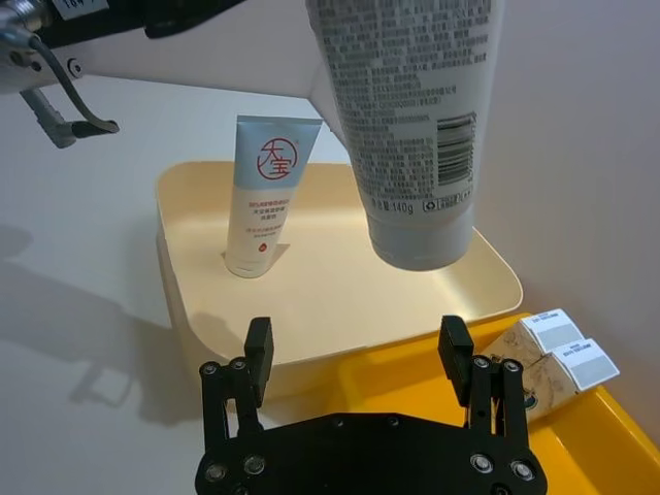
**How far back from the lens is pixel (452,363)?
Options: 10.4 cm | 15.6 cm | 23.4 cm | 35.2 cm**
15.6 cm

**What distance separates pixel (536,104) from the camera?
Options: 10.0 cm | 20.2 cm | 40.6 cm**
40.6 cm

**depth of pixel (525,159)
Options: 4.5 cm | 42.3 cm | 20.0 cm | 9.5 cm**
42.3 cm

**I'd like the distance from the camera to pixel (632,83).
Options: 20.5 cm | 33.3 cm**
33.3 cm

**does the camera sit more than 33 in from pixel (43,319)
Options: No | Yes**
No

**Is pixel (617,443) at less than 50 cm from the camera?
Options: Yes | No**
Yes

